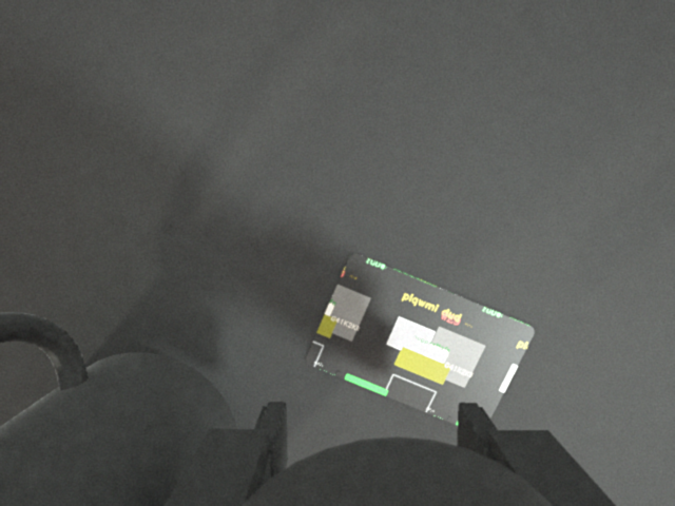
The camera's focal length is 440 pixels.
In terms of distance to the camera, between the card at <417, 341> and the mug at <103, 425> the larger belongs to the card.
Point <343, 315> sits 7.4 inches from the camera.
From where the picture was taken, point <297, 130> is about 7.0 inches away.
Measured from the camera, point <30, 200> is 7.4 inches away.
